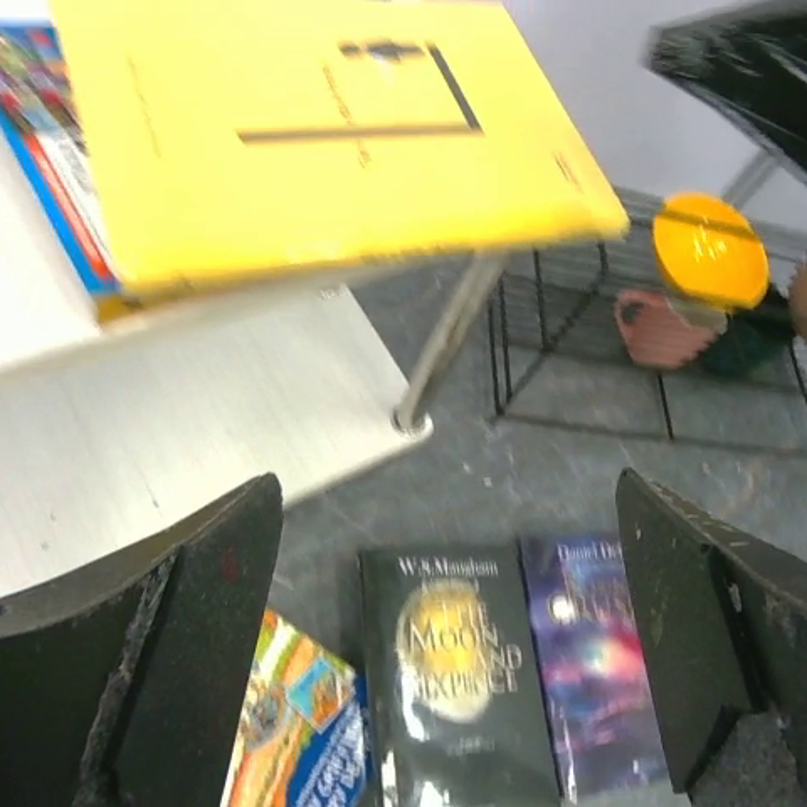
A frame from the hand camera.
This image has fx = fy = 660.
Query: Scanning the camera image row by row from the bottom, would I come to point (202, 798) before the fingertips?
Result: Yes.
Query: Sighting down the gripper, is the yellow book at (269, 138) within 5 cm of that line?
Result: No.
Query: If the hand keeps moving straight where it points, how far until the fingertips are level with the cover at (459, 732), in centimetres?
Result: 4.7 cm.
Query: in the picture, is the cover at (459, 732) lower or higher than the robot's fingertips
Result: Lower.
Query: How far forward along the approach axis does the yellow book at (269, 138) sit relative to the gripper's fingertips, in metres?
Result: 0.163 m.
